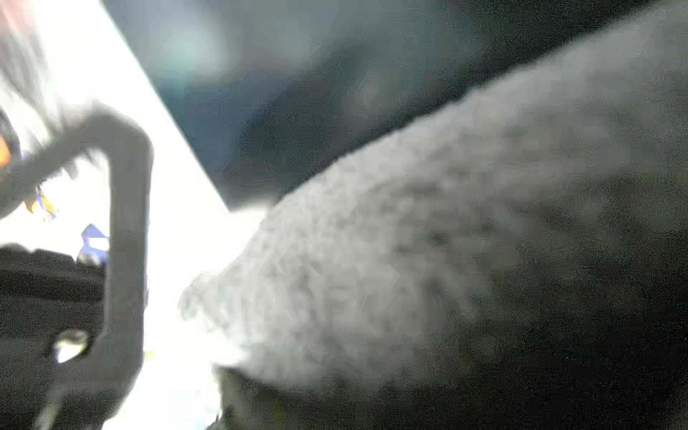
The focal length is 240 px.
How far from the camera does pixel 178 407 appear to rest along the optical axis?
0.575 metres

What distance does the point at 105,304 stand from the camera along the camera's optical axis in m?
0.091

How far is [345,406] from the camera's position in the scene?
0.170 ft

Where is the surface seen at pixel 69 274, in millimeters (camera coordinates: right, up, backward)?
(-103, -22, -93)

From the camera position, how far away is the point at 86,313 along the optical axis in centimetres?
9.5

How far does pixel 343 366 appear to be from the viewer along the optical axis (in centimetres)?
5.2

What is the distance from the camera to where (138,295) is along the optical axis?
9.6 cm

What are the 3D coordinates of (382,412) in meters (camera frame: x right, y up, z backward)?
(0.009, -0.036, -0.047)

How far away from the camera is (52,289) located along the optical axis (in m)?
0.089

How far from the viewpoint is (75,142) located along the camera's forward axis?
0.089 meters

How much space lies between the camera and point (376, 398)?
48 mm

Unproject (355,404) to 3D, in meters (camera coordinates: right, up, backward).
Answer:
(0.004, -0.037, -0.050)
